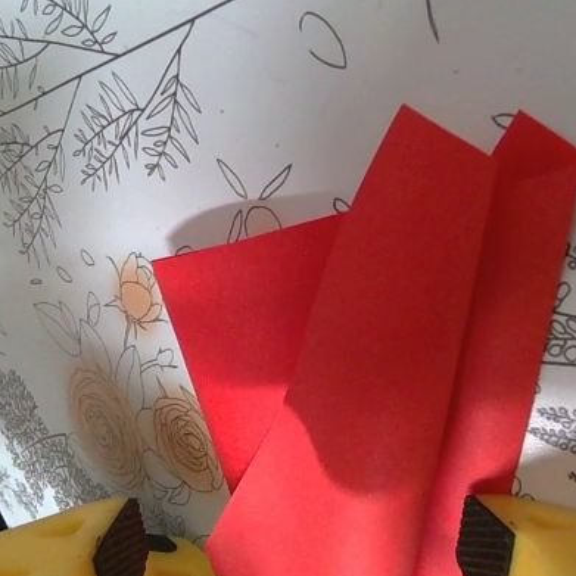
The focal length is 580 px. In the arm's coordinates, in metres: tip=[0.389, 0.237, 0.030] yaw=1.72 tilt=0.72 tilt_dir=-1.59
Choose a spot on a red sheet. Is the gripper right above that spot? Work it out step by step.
Red sheet: pixel (326, 562)
Going straight down, the gripper lands at: (331, 501)
Gap right in the picture ≈ -0.001 m
Gap up in the picture ≈ -0.014 m
Picture right, in the arm's axes = (cos(yaw), sin(yaw)) = (cos(1.72), sin(1.72)) = (-0.149, 0.989)
Picture up, in the arm's axes = (-sin(yaw), cos(yaw)) = (-0.989, -0.149)
Move = gap right * picture right + gap up * picture up = -0.001 * (-0.149, 0.989) + (-0.014) * (-0.989, -0.149) = (0.014, 0.001) m
New position = tip + move = (0.389, 0.237) + (0.014, 0.001) = (0.403, 0.238) m
Distance to move = sqrt(0.014^2 + 0.001^2) = 0.014 m
Lined up (within 0.02 m)? 0.014 < 0.02, so yes
